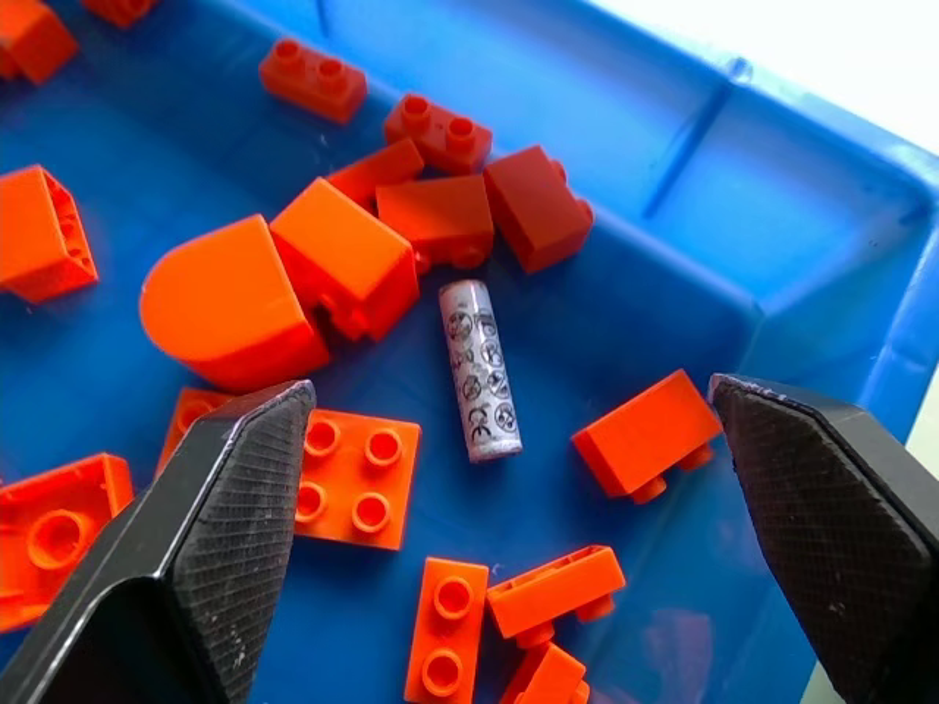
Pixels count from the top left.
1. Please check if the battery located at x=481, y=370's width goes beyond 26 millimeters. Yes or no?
No.
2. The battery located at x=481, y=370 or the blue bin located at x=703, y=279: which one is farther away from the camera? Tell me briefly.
The blue bin is farther.
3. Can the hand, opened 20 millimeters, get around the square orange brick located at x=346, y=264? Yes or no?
No.
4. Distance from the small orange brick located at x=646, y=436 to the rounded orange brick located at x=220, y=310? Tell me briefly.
The distance is about 107 millimeters.
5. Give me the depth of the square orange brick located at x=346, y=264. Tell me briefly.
About 142 millimeters.
